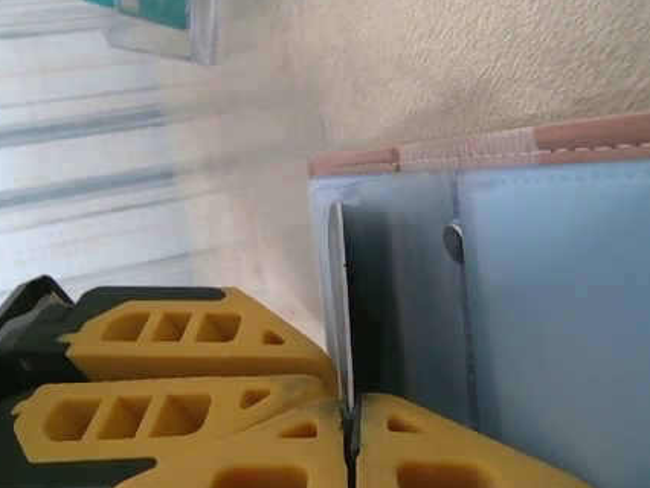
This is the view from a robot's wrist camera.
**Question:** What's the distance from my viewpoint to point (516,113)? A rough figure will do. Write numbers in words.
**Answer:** Seventy-nine millimetres

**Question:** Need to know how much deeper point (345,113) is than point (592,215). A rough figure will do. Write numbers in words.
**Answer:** Seventy-one millimetres

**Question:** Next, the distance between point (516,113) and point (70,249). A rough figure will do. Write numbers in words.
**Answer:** Seven hundred thirty-five millimetres

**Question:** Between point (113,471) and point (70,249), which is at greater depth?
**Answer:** Point (70,249)

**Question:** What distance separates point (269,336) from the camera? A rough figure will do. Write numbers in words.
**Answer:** One hundred forty-five millimetres

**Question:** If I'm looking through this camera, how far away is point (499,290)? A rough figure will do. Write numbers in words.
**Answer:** Eighty-nine millimetres

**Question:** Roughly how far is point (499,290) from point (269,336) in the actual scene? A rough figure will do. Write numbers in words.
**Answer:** Sixty-nine millimetres

